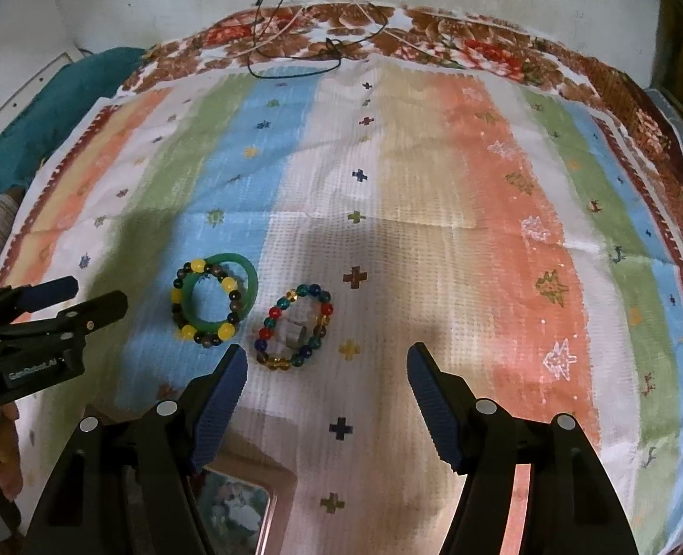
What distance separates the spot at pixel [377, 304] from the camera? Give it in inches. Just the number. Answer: 8.8
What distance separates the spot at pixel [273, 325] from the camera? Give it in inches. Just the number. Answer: 8.6
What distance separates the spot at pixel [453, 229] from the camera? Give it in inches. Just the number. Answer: 10.0
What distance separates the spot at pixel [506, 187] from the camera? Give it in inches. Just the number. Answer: 11.2
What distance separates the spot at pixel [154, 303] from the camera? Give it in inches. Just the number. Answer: 9.2
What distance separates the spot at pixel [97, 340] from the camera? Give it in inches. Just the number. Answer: 8.3
